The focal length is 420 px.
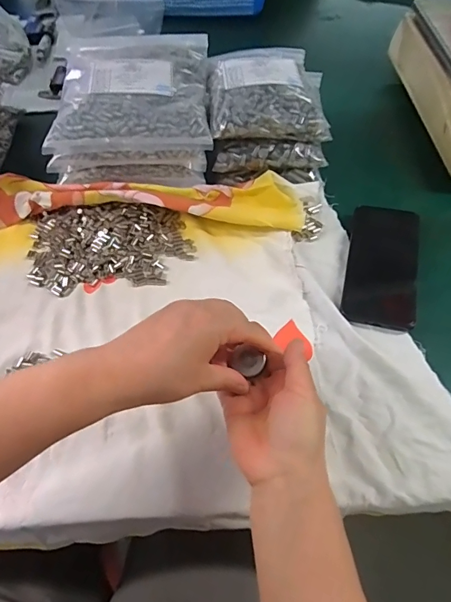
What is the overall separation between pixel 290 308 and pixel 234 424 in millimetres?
171

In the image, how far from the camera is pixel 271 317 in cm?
45.4

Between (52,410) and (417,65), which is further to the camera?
(417,65)

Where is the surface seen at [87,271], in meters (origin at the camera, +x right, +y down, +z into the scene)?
(-0.159, -0.034, 0.483)

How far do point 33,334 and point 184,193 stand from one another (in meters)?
0.24

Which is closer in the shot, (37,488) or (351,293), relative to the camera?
(37,488)

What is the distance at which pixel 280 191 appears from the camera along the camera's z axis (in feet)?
1.68

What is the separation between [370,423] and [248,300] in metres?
0.18

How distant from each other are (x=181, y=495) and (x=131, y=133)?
386 mm

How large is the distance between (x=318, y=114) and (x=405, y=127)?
255 millimetres

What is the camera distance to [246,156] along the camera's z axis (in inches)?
20.68

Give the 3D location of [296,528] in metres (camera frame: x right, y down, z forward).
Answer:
(0.046, 0.147, 0.272)

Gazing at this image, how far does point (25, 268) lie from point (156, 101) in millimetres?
251

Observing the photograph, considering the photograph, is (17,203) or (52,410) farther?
(17,203)

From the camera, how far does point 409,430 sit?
37.7 cm

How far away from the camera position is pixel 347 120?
2.329 ft

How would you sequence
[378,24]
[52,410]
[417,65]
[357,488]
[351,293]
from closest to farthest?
[52,410], [357,488], [351,293], [417,65], [378,24]

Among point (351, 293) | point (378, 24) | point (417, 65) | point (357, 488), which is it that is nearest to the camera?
point (357, 488)

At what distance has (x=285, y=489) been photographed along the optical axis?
281 mm

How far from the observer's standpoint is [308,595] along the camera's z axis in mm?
262

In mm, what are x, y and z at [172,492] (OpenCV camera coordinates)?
(-45, 162, 357)

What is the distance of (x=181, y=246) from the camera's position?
0.51 meters

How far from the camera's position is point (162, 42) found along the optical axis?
22.67 inches
